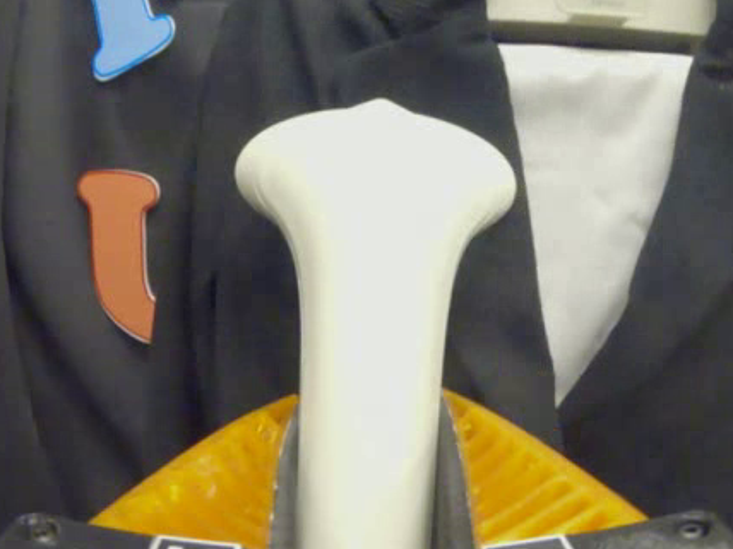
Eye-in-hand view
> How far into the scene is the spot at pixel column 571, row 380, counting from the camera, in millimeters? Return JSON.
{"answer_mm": 223}
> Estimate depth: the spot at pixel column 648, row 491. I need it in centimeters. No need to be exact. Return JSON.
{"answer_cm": 22}
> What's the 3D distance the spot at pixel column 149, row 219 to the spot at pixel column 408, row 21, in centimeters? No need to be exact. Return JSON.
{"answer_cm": 60}
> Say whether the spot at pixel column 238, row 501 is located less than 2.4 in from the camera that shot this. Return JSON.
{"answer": false}
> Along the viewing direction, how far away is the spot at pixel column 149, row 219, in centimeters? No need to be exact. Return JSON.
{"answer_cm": 71}
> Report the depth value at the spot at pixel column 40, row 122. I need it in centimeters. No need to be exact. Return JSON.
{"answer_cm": 72}
